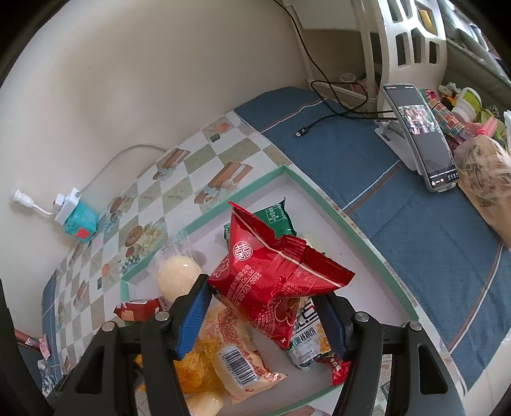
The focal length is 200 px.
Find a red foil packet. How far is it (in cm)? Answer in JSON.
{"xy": [271, 275], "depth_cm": 8.7}
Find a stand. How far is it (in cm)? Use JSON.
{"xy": [400, 145], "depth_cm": 22.5}
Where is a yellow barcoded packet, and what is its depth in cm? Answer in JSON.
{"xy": [236, 352], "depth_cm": 13.6}
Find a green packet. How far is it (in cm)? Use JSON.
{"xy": [274, 214], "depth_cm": 20.8}
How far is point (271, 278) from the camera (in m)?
0.086
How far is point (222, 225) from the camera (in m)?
0.256
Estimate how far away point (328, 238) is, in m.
0.202
